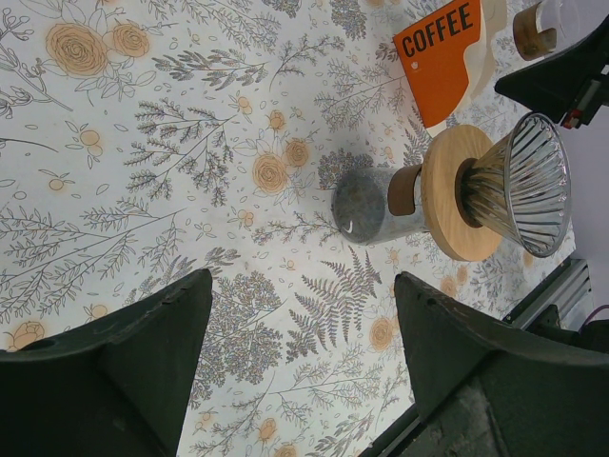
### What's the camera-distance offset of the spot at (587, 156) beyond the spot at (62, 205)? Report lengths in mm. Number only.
514

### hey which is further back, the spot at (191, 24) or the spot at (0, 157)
spot at (191, 24)

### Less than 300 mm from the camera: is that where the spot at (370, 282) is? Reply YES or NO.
NO

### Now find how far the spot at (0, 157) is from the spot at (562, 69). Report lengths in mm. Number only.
475

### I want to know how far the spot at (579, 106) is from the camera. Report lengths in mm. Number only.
352

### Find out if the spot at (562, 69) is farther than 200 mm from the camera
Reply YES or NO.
YES

